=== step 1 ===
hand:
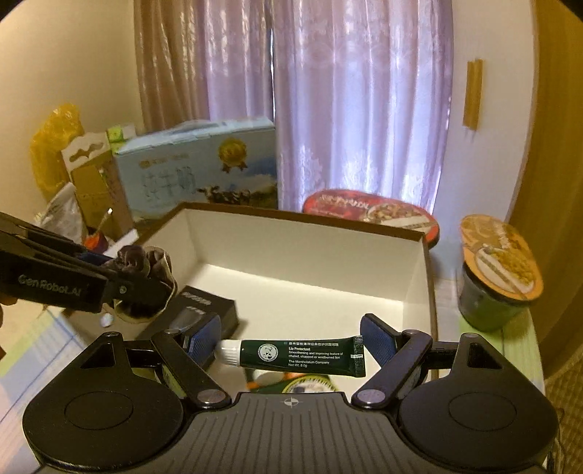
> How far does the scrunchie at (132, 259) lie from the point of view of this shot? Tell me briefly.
The scene depth at the scrunchie at (132, 259) is 16.5 cm.
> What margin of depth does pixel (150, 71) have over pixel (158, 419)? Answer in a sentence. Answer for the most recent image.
The distance from the camera to pixel (150, 71) minus the distance to pixel (158, 419) comes out to 128.9 cm.
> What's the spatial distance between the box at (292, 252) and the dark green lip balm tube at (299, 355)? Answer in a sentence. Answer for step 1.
From the box at (292, 252) to the dark green lip balm tube at (299, 355) it is 25.1 cm.
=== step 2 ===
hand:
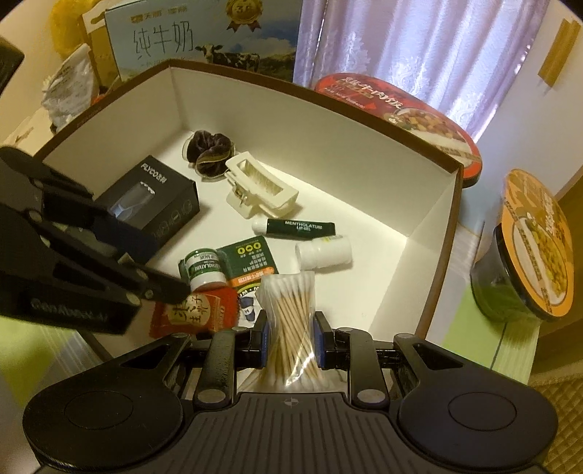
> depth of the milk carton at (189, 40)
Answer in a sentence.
The milk carton at (189, 40) has a depth from the camera of 26.5 cm.
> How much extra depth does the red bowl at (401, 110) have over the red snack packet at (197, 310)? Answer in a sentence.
Along the viewing axis, the red bowl at (401, 110) lies beyond the red snack packet at (197, 310) by 5.2 cm.
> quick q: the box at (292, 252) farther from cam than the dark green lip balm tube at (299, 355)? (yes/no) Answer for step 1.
Yes
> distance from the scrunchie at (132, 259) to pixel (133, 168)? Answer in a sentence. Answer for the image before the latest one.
The Euclidean distance from the scrunchie at (132, 259) to pixel (133, 168) measures 29.4 cm.
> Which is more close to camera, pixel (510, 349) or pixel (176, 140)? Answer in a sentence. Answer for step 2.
Between pixel (510, 349) and pixel (176, 140), the one that comes first in depth is pixel (510, 349).
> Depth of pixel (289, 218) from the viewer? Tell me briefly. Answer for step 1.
Looking through the camera, pixel (289, 218) is about 33.9 cm away.
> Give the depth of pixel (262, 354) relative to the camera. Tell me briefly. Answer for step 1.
Pixel (262, 354) is at a depth of 12.1 cm.
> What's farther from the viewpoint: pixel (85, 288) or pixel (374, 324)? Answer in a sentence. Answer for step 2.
Comparing how far pixel (85, 288) and pixel (374, 324) are from the camera, the farther is pixel (374, 324).
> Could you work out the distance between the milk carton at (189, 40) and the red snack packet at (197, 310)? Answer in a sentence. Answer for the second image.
The direct distance between the milk carton at (189, 40) and the red snack packet at (197, 310) works out to 34.0 cm.
